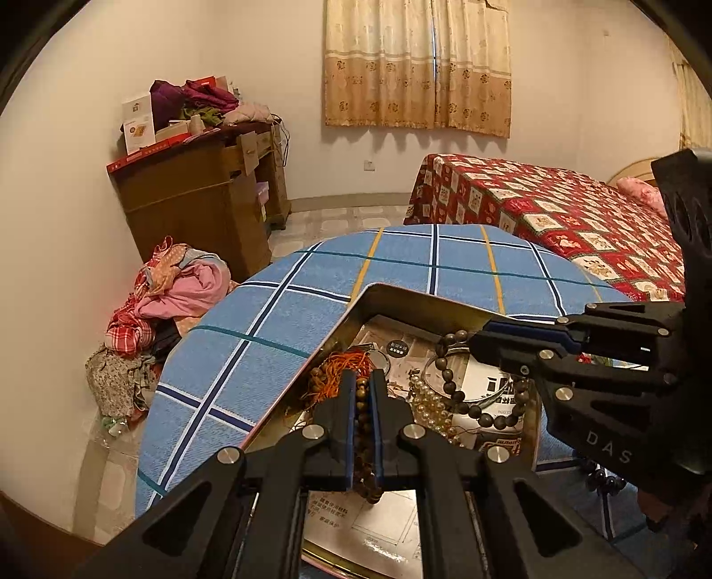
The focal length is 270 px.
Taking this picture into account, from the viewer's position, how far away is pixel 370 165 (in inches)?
76.36

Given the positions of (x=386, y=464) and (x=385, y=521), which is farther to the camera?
(x=385, y=521)

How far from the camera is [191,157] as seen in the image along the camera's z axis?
76.9 cm

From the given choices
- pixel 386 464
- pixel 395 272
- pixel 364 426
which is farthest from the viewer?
pixel 395 272

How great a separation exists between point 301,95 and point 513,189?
5.546ft

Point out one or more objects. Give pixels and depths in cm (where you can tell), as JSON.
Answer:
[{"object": "thin silver bangle", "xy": [434, 372]}, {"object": "small dark round disc", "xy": [397, 348], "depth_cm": 22.9}, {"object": "dark bead string", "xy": [600, 479]}, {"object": "dark bead bracelet", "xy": [467, 396]}, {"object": "open metal tin", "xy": [413, 295], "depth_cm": 22.0}]

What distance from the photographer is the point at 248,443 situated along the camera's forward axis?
12.3 centimetres

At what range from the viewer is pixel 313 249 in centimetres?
35.0

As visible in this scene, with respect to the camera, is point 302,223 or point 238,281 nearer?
point 238,281

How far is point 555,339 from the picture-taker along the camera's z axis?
11.2 cm

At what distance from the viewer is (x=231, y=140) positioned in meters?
0.803

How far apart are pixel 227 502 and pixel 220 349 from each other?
195mm

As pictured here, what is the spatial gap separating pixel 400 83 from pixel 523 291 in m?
1.962

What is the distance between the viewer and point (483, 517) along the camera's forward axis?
0.172 ft

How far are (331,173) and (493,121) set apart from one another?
55.02 inches

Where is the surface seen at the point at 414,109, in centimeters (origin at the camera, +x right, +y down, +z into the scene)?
(40.0, -143.2, 158.4)

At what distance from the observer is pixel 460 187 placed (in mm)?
844

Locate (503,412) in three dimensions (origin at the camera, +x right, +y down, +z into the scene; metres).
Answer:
(0.107, 0.078, 0.172)
